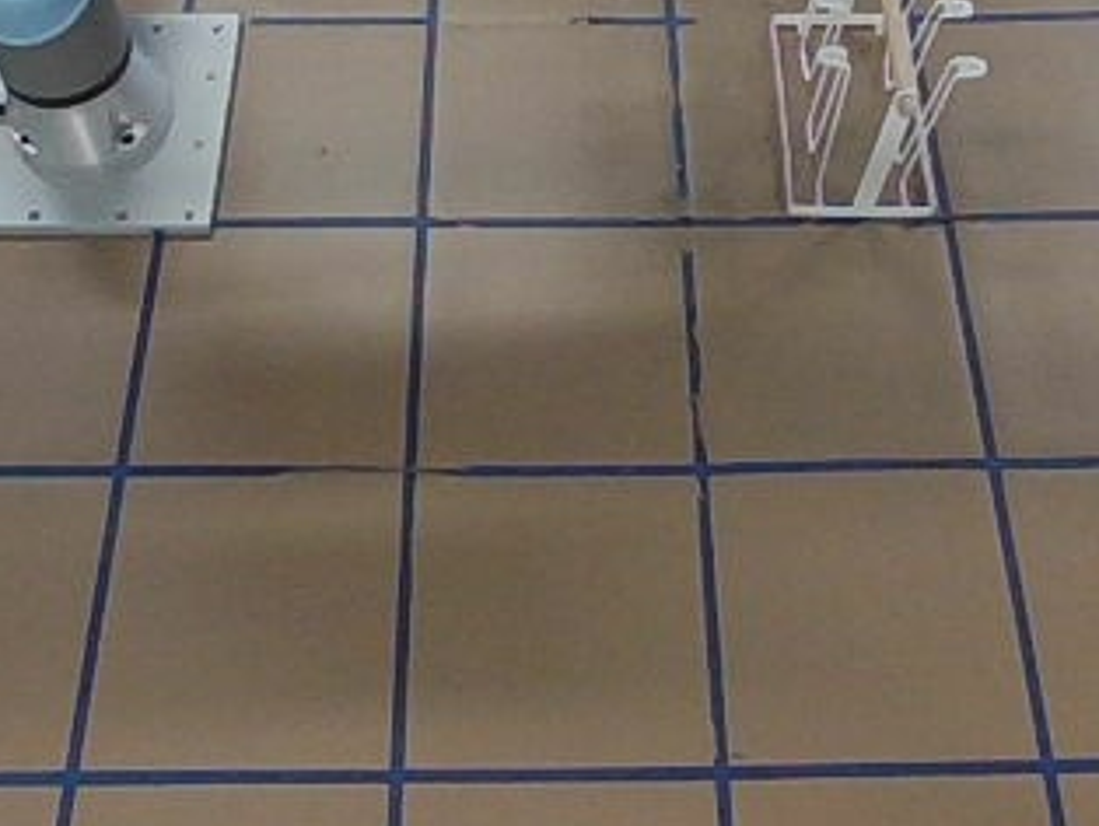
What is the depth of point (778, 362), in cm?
110.7
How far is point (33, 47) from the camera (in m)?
1.059
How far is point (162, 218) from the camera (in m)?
1.177
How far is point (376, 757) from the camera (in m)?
0.951
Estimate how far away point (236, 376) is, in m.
1.110
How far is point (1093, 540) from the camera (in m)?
1.024
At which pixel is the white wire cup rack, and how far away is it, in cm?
(859, 110), 123.0 cm
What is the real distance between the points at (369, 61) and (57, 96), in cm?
30.0
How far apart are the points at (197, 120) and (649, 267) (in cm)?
45.0
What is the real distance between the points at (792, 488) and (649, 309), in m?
0.199
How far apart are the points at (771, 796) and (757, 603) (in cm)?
14.1
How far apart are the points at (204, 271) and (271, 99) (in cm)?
19.7
